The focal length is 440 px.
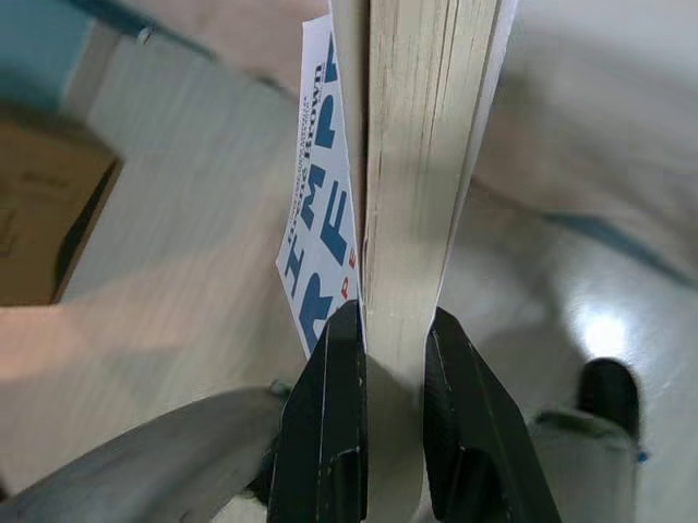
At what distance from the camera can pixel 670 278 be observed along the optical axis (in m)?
0.545

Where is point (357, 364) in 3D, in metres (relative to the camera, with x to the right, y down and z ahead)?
(0.001, 0.019, 0.078)

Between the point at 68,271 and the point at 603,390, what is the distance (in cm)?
110.6

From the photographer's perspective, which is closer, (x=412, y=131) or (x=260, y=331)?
(x=412, y=131)

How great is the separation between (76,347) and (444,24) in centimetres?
120.4

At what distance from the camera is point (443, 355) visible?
0.080 m

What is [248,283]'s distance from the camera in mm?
841

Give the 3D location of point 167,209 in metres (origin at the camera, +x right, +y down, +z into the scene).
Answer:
(-0.392, -0.099, 0.947)

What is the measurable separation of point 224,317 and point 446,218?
83.3cm

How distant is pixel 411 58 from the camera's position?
0.073m

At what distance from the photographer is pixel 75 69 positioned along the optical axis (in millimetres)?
1037

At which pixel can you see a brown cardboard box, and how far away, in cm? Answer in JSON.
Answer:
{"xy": [49, 218], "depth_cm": 93.6}

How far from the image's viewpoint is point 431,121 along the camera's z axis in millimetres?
76

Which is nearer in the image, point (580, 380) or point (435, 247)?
point (435, 247)

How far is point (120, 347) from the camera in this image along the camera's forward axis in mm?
980

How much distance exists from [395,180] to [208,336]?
861mm

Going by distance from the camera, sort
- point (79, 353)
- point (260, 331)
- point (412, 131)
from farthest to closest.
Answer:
1. point (79, 353)
2. point (260, 331)
3. point (412, 131)

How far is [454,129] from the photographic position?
0.076 m
